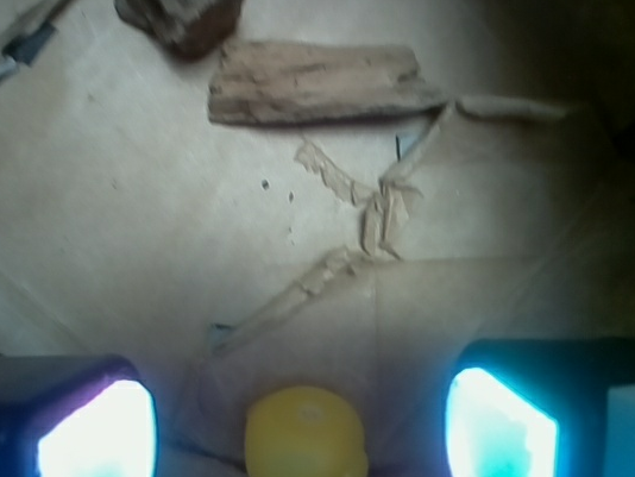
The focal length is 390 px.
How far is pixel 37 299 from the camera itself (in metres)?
0.11

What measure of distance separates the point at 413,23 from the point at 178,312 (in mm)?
112

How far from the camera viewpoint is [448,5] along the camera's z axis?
0.12 meters

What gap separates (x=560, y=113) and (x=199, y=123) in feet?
0.32

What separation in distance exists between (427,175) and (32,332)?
12.7 centimetres

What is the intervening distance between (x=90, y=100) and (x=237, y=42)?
46mm

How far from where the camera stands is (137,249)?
11.1cm

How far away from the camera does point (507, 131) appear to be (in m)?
0.12

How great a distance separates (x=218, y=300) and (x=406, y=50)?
0.09m

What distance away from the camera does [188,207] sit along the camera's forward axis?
0.11m

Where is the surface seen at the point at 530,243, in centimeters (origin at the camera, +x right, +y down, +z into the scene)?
(6.5, 0.1, 12.3)

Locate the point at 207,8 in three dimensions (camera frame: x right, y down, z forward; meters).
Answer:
(-0.025, -0.052, 0.086)

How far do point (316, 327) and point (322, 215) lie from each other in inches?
1.32

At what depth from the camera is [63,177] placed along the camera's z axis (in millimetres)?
107

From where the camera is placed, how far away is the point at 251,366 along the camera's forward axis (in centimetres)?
11.6

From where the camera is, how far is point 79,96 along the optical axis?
0.348ft

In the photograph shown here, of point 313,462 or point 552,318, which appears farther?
point 552,318

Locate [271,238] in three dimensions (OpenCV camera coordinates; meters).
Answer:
(-0.013, 0.000, 0.117)

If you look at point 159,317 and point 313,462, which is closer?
point 313,462

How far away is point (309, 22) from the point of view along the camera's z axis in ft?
0.38

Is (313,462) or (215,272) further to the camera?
(215,272)
